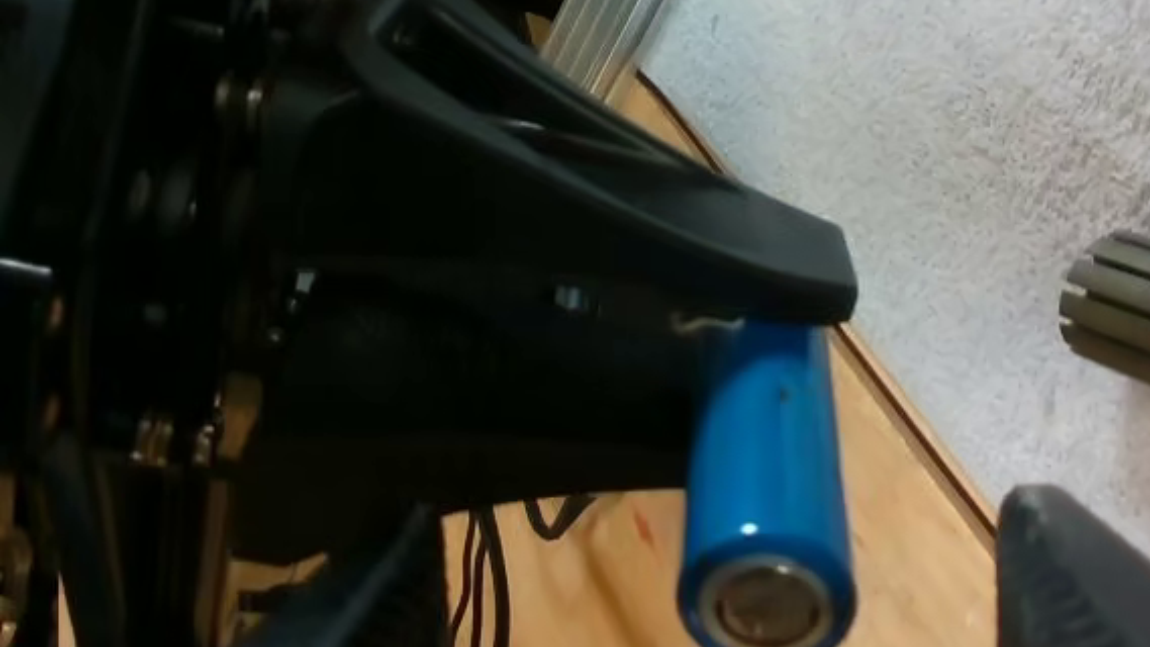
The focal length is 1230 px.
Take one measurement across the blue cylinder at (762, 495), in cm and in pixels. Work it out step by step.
True size ≈ 1.7 cm
Opposite edges: (688, 495), (841, 495)
Size in pixels = 841 − 688 = 153 px
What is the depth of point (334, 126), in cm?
13.6
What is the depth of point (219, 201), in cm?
14.1
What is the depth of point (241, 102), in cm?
14.0
